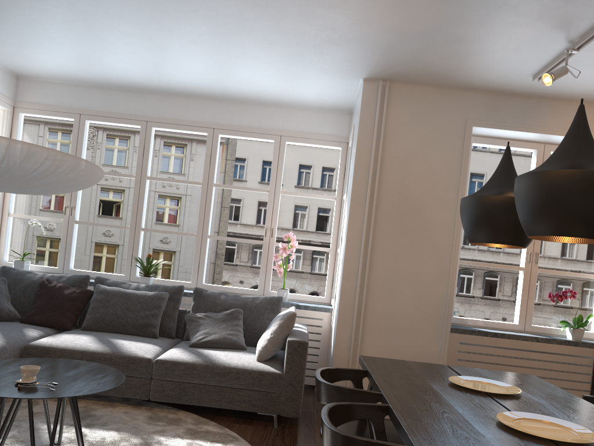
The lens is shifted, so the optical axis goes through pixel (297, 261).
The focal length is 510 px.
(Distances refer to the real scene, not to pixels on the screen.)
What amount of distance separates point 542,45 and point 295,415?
3011mm

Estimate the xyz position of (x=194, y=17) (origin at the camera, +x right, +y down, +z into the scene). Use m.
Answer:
(-0.70, -1.66, 3.49)

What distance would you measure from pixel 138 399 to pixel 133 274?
160 centimetres

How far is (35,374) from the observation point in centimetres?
258

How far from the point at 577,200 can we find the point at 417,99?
2.75 meters

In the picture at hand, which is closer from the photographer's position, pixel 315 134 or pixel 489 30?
pixel 489 30

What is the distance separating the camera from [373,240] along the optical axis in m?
4.28

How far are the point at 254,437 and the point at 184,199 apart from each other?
59.0m

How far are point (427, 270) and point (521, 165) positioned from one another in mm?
49991

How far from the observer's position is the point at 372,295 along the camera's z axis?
4.28 metres

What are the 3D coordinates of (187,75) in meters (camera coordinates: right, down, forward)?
(-1.00, -1.69, 4.67)

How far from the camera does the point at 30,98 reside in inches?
207

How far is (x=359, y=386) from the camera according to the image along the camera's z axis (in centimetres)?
280

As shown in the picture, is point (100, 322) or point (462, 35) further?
point (100, 322)

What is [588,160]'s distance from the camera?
6.00ft

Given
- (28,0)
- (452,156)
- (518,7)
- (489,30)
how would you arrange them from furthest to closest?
(452,156), (28,0), (489,30), (518,7)

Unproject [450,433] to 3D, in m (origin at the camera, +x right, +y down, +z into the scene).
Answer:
(0.54, 0.60, 1.80)

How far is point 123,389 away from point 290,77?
288cm

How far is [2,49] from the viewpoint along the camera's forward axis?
4510 millimetres

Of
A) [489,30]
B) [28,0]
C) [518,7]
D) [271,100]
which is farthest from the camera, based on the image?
[271,100]

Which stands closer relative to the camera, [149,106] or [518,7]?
[518,7]

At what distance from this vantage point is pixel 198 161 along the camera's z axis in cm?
6031

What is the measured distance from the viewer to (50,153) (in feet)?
8.43
